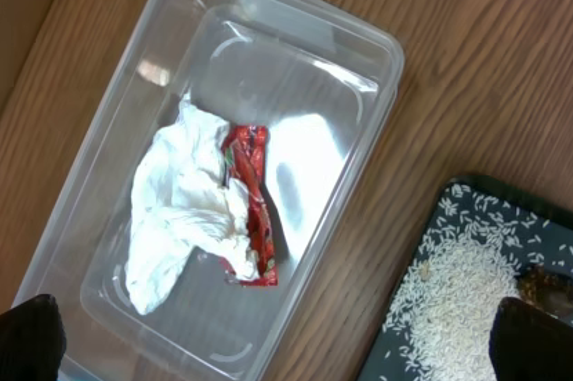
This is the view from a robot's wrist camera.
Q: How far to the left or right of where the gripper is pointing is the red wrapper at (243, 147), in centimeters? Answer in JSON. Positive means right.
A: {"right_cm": -3}
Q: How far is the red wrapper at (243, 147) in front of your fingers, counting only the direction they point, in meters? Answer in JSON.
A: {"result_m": 0.29}
